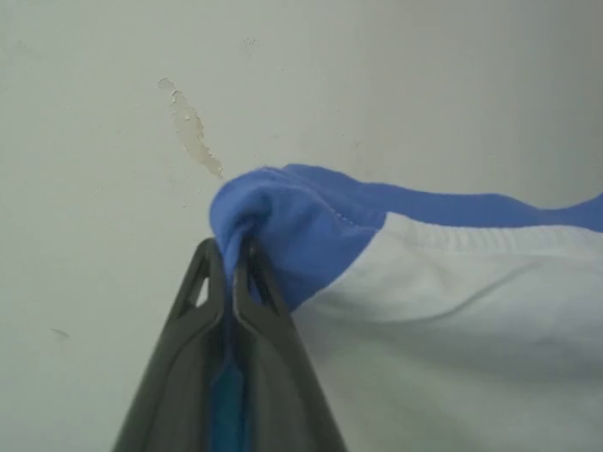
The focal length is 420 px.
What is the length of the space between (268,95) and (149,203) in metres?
0.113

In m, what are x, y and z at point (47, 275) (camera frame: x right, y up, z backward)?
(-0.174, -0.035, -0.277)

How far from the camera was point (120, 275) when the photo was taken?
0.943 ft

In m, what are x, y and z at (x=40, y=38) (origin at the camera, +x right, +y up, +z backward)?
(-0.174, 0.125, -0.254)

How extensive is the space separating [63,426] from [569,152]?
430mm

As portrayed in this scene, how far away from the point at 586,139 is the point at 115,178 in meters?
0.357

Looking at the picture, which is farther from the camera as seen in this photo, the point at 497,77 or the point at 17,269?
the point at 497,77

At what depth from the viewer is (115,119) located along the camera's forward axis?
0.271 metres

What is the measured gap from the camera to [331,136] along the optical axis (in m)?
0.307

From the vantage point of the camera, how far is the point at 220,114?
0.940 feet

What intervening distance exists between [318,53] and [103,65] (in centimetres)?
15.3

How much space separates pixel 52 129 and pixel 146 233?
0.095 metres

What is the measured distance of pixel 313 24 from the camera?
0.307m

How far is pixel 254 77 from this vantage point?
29.1cm

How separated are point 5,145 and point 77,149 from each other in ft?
0.156

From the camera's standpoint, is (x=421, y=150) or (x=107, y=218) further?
(x=421, y=150)

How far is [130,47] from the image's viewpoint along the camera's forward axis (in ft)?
0.878

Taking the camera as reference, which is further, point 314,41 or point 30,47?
point 314,41

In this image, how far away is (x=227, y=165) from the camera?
0.959ft

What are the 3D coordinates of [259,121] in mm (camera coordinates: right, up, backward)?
(-29, 73, -293)

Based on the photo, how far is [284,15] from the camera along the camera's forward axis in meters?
0.298
